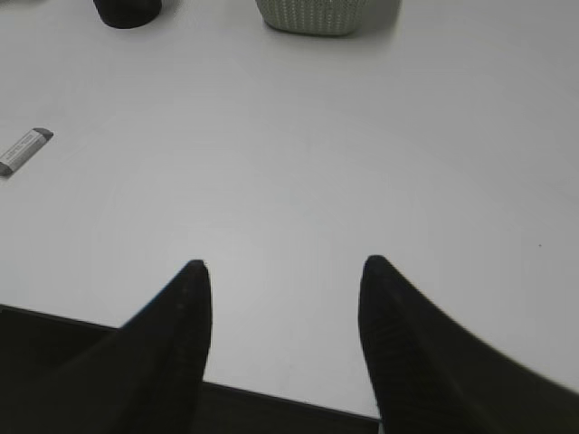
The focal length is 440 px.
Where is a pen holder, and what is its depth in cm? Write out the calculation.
Position in the image: (312, 17)
Endpoints: (263, 17), (361, 17)
Span in the image = 361 - 263 = 98 px
Physical span ≈ 11.1 cm
Depth = focal length · physical span / span in the image = 440 · 11.1 / 98 = 49.8 cm
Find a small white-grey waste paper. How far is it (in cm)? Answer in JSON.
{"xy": [37, 137], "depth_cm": 43.8}
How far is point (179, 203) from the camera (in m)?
0.401
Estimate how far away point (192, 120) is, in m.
0.455
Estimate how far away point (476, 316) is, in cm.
33.9
